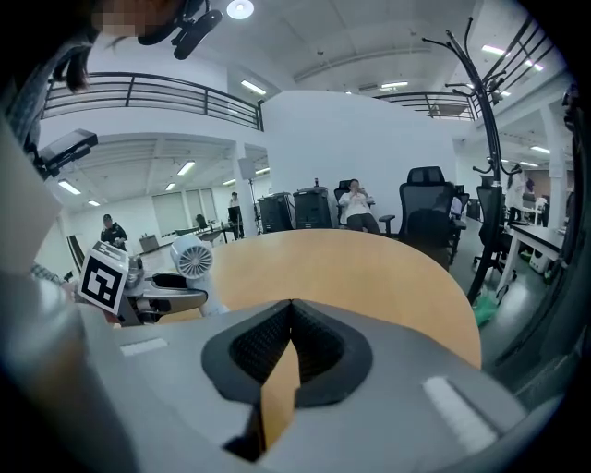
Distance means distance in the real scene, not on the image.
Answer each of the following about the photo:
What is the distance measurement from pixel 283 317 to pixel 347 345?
0.05m

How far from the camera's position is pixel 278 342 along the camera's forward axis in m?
0.09

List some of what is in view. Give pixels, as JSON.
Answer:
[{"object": "coat stand", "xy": [493, 139]}, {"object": "fan", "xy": [191, 257]}]

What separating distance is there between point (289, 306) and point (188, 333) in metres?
0.07

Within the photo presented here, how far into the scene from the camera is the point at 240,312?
0.264 ft

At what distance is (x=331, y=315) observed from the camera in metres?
0.08

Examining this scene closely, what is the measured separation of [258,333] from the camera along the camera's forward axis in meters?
0.07

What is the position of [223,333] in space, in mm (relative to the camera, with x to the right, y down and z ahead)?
(-36, 50, 59)

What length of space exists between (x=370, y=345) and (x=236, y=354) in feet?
0.21

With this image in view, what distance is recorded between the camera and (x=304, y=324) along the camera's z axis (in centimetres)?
8.6

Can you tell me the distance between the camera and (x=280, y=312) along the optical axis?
89 mm

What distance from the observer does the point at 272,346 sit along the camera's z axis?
0.08 metres

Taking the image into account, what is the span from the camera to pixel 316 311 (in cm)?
8.5

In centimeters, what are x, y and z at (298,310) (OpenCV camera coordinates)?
(0.4, 5.3, 9.1)
